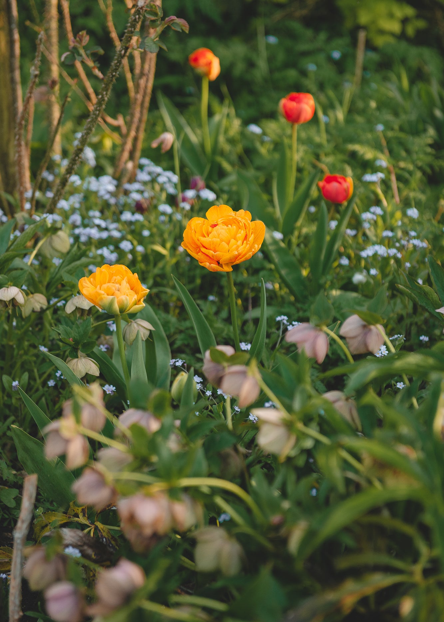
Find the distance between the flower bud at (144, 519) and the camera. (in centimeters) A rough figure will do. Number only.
62
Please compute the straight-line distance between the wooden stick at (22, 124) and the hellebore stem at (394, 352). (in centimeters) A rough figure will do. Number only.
77
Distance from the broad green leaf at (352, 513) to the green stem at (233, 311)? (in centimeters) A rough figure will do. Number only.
35
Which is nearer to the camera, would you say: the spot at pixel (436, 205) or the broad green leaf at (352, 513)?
broad green leaf at (352, 513)
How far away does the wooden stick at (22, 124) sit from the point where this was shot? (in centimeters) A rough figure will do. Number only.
127
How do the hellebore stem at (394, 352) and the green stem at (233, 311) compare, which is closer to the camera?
hellebore stem
